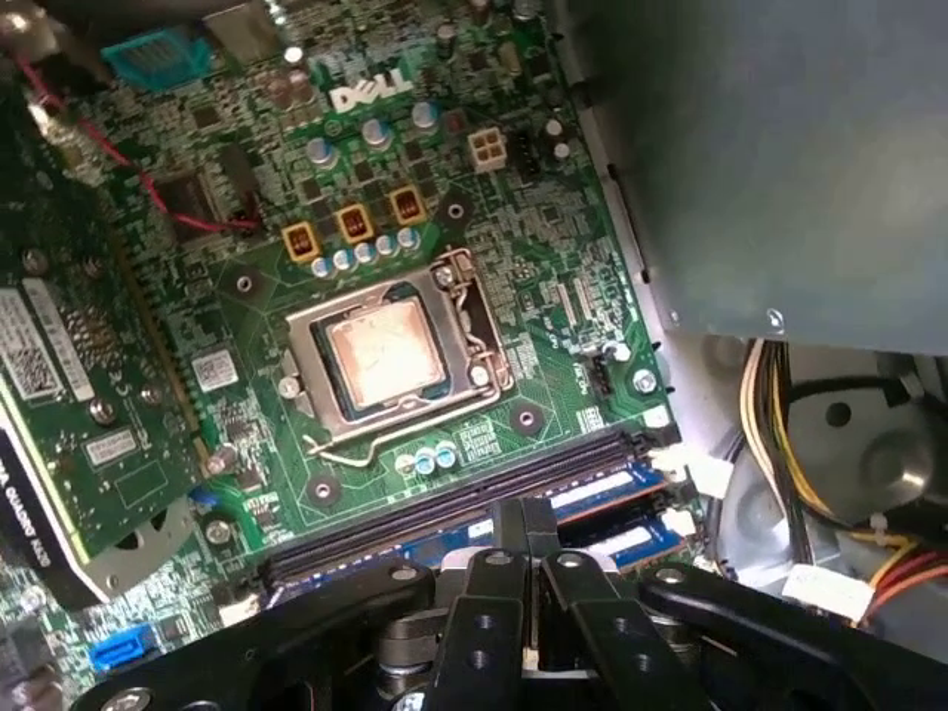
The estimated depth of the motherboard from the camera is 8 inches.
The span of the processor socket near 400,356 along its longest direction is 3 inches.
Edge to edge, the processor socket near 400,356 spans 2 inches.
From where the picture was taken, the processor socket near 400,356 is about 8 inches away.
